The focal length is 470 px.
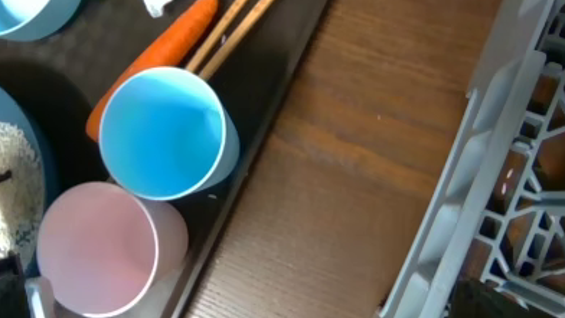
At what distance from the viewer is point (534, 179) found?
29.6cm

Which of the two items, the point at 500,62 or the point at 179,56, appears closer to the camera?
the point at 500,62

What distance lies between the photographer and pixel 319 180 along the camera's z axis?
1.090 ft

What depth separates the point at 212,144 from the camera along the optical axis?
339 millimetres

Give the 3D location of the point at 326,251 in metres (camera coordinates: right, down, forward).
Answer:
(0.029, 0.063, 0.327)

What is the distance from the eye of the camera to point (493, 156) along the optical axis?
0.222 metres

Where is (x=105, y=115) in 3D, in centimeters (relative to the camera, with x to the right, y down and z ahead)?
(-10.3, -2.5, 26.5)

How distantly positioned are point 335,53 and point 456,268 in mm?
177

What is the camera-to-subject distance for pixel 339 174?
331mm

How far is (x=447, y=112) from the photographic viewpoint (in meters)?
0.325

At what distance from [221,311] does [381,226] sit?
0.127m

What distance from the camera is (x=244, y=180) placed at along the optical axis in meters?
0.339

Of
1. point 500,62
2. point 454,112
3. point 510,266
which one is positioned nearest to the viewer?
point 500,62

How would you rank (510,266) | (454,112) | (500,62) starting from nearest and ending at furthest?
(500,62), (510,266), (454,112)

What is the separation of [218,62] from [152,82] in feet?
0.260

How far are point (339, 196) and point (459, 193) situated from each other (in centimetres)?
10.2

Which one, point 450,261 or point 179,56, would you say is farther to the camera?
point 179,56

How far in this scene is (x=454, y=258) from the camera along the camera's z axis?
221 millimetres

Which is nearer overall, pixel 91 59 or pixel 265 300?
pixel 265 300

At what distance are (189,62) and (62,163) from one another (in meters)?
0.131

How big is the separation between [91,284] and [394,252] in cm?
19.4

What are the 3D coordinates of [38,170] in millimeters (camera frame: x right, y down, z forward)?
(-195, 9, 358)

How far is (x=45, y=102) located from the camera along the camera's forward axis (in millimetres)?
365
